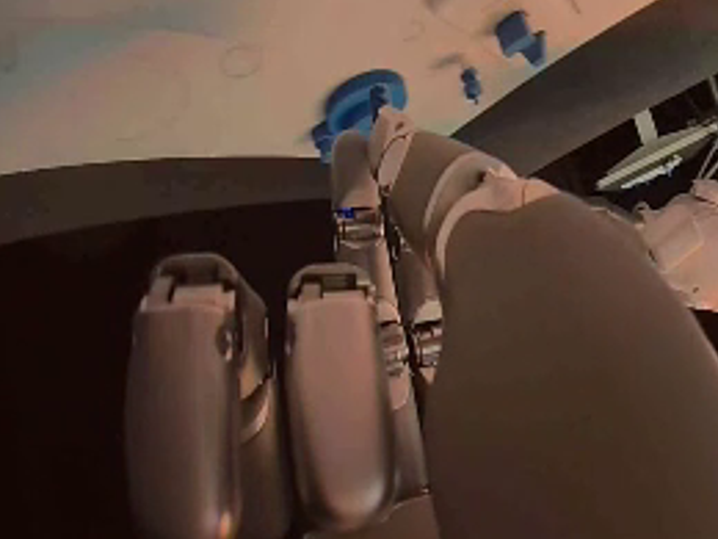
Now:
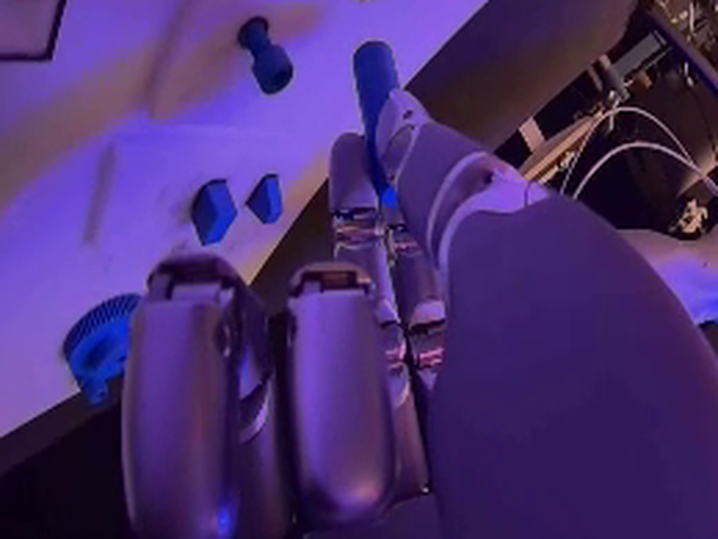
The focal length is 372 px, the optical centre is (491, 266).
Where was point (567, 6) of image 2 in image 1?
out of view
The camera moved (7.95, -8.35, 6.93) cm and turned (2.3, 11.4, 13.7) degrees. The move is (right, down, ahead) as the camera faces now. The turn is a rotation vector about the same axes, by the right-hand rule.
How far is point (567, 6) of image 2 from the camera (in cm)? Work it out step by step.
Same point in image 1: out of view, so can't triangulate
Depth ≈ 32.1 cm
